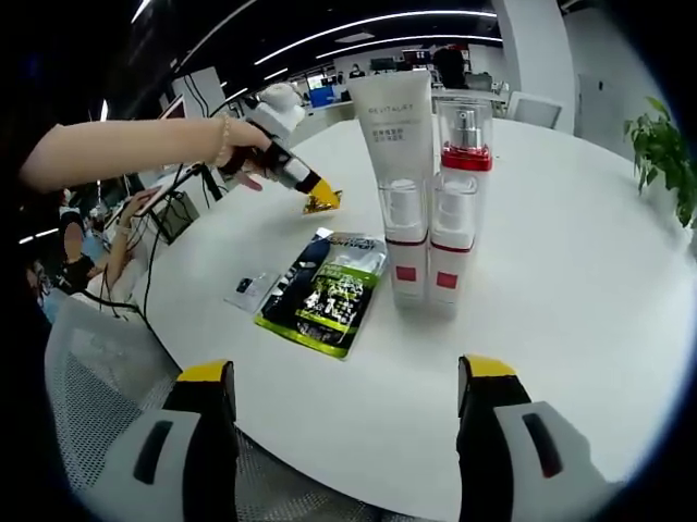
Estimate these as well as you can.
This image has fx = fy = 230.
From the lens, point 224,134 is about 21.8cm away.
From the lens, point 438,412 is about 13.2cm away.
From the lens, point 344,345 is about 19.2cm away.
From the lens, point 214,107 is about 291.6cm away.
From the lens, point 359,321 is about 20.5cm away.
